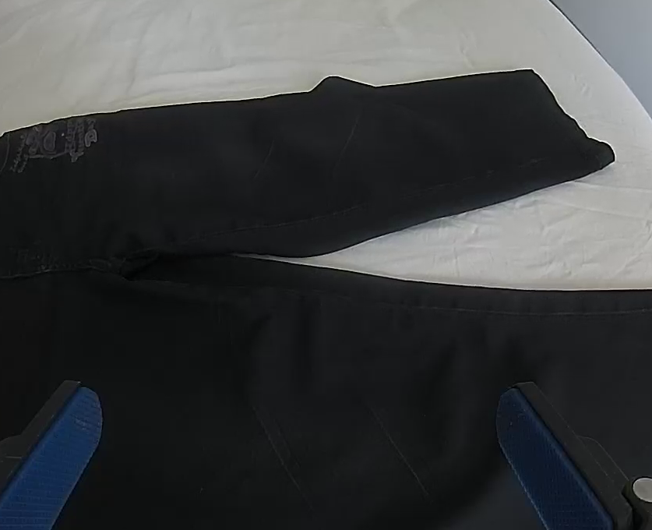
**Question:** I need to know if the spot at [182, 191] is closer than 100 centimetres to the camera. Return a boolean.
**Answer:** True

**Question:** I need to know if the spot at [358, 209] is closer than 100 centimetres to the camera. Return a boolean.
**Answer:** True

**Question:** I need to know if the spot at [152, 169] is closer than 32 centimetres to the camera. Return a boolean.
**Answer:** False

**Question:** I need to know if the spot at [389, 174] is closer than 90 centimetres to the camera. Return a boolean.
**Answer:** True

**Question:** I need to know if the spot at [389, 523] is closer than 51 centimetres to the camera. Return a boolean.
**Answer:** True

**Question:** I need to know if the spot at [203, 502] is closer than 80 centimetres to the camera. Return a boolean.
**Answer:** True

